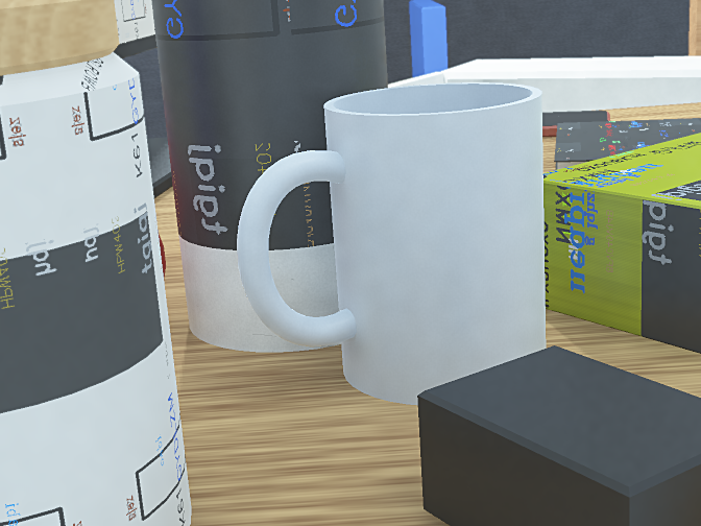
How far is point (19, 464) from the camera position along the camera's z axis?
22.2 centimetres

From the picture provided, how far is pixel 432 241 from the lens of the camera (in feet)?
1.087

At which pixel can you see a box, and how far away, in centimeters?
(676, 244), 37.2 centimeters

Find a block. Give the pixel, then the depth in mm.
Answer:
(588, 450), 235 mm

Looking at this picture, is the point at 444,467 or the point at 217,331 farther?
the point at 217,331

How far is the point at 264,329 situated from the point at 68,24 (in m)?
0.200

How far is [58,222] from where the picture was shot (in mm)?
217

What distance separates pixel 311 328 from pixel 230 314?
65 mm

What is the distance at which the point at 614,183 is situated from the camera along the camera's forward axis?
15.84 inches

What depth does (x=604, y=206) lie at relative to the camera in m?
0.393

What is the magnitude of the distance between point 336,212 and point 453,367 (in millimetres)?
64

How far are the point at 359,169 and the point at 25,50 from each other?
0.469 feet

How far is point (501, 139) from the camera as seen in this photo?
327 millimetres

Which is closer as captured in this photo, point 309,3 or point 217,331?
point 309,3

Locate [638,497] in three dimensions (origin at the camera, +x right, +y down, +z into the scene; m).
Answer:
(0.059, 0.048, 0.219)

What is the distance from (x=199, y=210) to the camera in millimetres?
399

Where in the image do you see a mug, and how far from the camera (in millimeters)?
(417, 234), 331 millimeters

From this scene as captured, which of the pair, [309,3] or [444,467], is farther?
[309,3]

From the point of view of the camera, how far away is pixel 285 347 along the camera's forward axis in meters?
0.402

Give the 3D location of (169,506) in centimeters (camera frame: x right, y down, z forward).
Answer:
(-4.4, 5.9, 25.6)
